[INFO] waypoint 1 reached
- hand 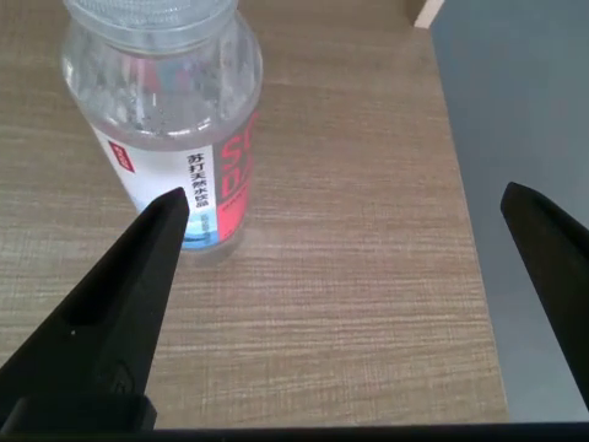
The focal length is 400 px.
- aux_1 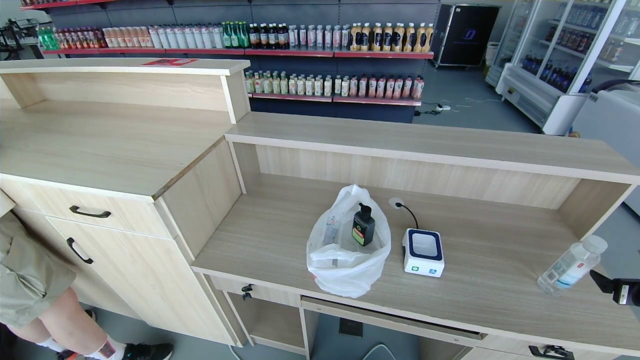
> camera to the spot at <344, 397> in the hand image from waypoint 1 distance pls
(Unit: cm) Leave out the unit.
24.4
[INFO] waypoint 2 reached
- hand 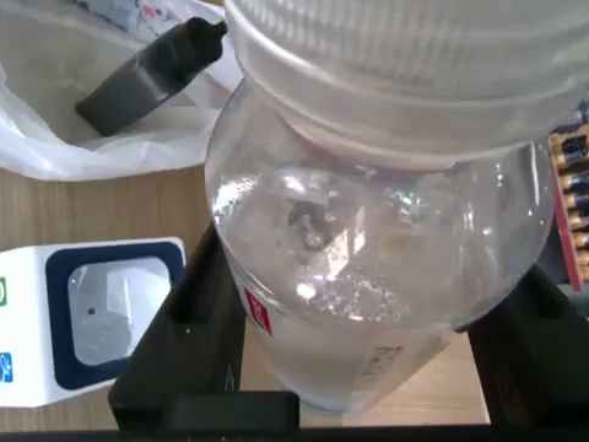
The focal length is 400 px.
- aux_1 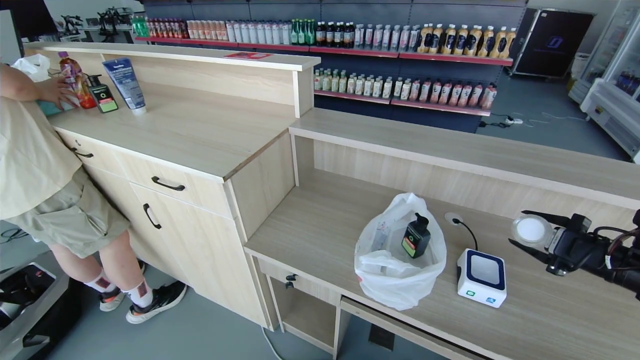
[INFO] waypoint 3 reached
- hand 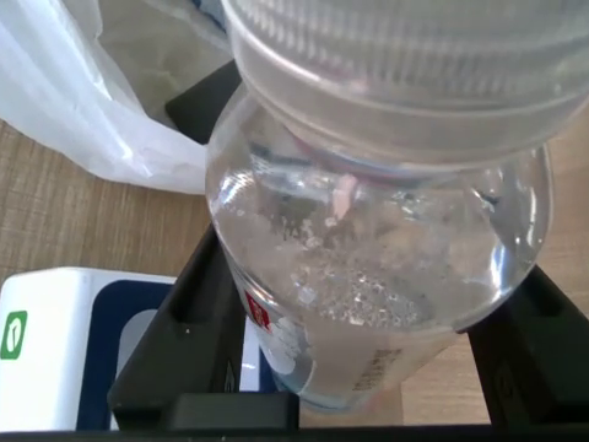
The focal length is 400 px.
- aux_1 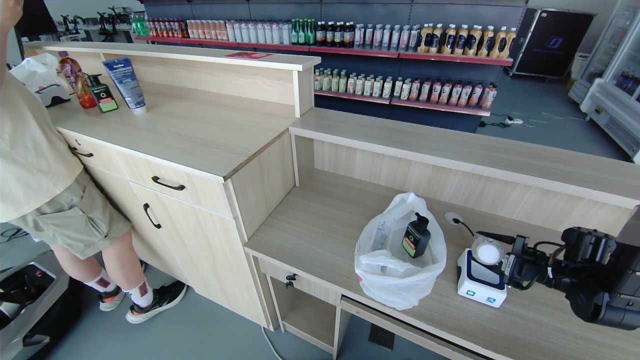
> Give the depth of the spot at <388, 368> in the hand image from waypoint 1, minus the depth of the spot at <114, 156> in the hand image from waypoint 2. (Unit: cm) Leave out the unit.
-3.8
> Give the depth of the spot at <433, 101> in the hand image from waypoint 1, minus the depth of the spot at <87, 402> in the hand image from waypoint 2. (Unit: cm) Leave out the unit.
7.5
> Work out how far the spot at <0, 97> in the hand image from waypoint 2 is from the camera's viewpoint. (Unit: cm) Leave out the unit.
23.8
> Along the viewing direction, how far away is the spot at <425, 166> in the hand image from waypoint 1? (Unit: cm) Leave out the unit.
31.3
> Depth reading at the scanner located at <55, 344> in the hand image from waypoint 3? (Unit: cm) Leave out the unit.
18.8
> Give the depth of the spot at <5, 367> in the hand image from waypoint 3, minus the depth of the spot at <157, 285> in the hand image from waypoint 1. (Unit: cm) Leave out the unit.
9.8
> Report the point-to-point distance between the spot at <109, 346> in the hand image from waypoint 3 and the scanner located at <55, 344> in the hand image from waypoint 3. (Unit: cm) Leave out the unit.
2.4
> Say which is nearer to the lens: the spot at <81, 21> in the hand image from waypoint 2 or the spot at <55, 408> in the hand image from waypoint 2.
spot at <55, 408> in the hand image from waypoint 2
